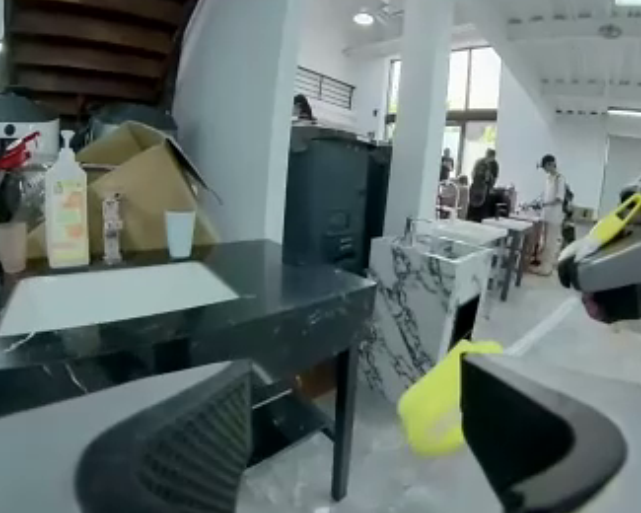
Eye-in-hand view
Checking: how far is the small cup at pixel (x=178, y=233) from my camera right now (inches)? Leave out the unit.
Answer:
29.8
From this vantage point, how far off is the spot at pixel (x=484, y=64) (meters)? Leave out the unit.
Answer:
4.009
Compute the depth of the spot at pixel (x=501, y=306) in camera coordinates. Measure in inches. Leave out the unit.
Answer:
103.0
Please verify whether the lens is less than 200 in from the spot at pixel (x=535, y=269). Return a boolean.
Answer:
True
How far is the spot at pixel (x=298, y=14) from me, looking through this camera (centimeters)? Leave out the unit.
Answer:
107.6
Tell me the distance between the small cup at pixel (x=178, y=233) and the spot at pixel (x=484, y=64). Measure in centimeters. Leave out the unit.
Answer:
556.2
